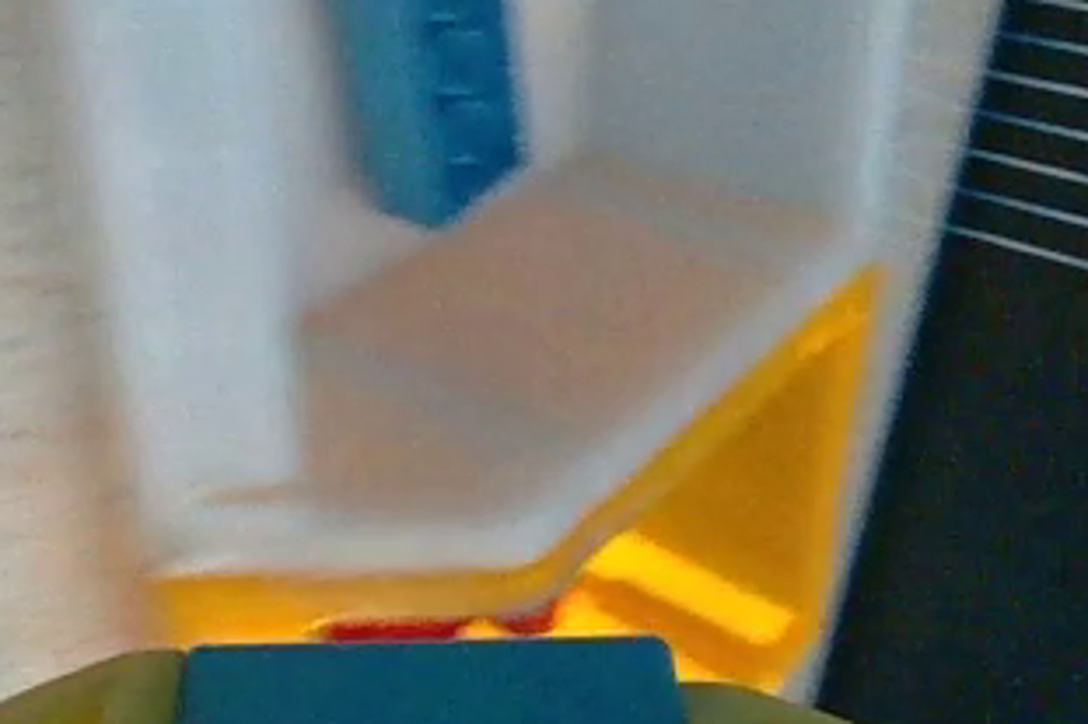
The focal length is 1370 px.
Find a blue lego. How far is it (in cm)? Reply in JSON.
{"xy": [418, 5], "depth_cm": 25.4}
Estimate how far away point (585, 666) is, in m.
0.082
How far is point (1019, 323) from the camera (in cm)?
62.6
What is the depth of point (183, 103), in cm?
19.6
